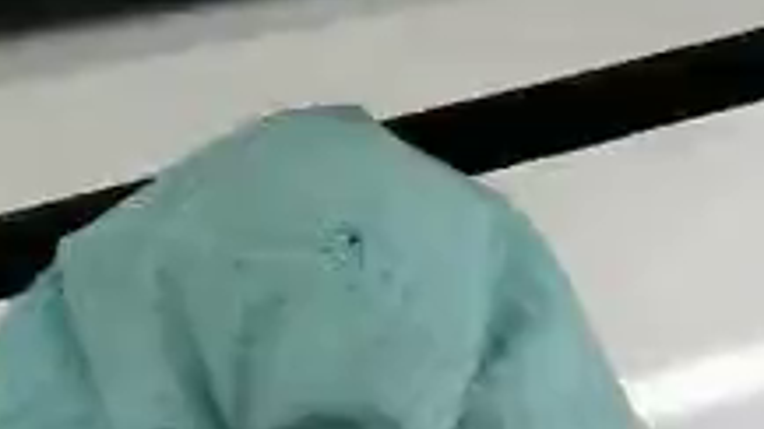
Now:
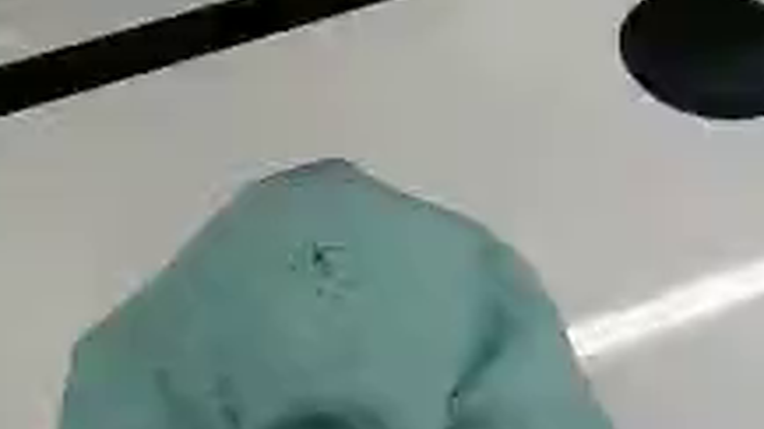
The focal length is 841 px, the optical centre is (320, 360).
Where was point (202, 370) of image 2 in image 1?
moved
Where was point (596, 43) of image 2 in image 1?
out of view
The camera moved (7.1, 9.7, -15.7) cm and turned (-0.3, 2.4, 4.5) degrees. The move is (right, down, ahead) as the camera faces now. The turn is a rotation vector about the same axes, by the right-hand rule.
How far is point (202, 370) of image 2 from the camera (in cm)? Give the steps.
Same point in image 1: it moved, so can't triangulate
Estimated depth ≈ 14.6 cm
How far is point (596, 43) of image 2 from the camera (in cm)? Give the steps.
Same point in image 1: out of view, so can't triangulate
Estimated depth ≈ 41.6 cm
